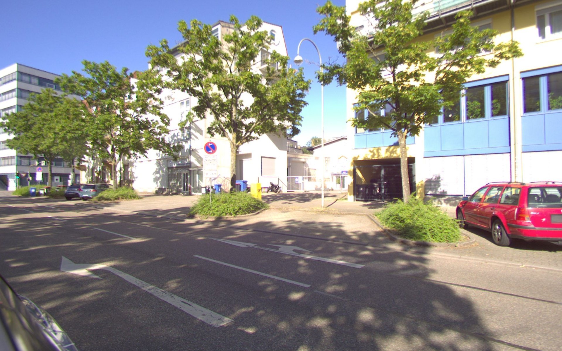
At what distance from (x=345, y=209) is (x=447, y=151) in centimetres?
603

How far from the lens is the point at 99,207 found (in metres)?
19.9

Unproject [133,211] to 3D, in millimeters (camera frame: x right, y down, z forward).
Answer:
(-8259, 2072, 16860)

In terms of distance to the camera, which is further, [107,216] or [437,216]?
[107,216]

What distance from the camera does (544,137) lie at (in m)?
12.5

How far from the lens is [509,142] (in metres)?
13.3

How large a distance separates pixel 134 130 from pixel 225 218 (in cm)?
1805

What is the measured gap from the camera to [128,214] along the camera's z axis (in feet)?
51.0

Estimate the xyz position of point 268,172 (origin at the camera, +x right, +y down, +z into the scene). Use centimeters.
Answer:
(-87, -25, 3211)

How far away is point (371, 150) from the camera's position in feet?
56.6

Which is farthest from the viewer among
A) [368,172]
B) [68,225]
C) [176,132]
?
[176,132]

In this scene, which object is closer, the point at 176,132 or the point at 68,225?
the point at 68,225

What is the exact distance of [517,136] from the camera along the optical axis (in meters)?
12.9

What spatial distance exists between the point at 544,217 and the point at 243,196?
10.2 metres

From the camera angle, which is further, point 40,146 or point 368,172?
point 40,146

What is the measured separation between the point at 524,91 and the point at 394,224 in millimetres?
9986

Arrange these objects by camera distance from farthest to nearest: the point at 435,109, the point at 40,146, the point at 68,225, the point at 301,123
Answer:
the point at 40,146, the point at 301,123, the point at 68,225, the point at 435,109

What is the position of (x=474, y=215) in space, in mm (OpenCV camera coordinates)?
(5726, 1153, 8459)

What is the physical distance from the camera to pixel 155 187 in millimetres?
33995

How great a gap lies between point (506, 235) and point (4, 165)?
92.9 m

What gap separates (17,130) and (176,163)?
2092 cm

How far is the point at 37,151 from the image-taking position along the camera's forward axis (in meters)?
35.1

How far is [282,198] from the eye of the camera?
22531 millimetres
